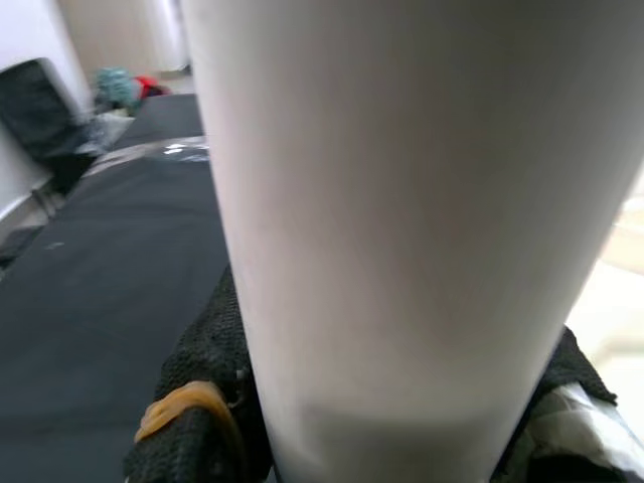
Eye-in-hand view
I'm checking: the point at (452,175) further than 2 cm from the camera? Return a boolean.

true

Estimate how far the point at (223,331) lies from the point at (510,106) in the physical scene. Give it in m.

0.049 m

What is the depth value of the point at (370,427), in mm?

61 mm

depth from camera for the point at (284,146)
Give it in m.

0.044 m

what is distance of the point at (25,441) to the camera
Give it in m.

0.209 m

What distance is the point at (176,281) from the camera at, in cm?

30.2 cm

